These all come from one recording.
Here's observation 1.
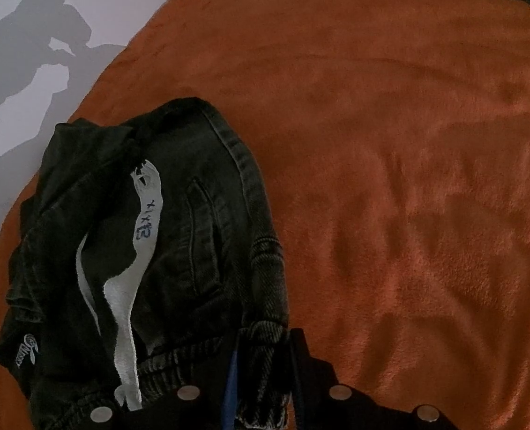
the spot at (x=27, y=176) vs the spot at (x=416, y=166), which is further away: The spot at (x=27, y=176).
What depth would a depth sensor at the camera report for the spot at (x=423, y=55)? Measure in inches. 9.8 inches.
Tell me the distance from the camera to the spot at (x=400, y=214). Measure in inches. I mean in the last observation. 7.6 inches.
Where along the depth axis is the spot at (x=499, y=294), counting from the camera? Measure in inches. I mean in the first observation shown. 5.8 inches.
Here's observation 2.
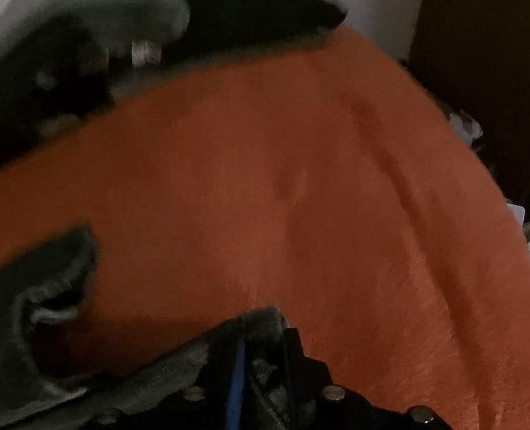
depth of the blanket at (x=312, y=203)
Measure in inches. 7.9 inches.
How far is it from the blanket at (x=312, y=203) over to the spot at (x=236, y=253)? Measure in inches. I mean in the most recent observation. 2.5 inches.
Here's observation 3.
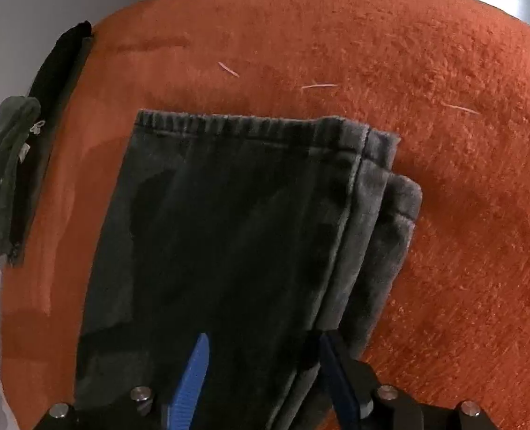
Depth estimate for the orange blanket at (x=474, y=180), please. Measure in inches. 4.4 inches.
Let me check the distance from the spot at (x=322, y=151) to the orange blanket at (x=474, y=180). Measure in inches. 3.1 inches.
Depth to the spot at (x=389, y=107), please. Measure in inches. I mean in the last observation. 5.4 inches.
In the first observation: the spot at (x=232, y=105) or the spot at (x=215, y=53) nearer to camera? The spot at (x=232, y=105).
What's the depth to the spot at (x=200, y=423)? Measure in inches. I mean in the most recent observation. 6.0 inches.
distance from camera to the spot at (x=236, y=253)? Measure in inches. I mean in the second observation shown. 7.0 inches.
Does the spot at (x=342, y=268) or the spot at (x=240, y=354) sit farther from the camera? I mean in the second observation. The spot at (x=342, y=268).
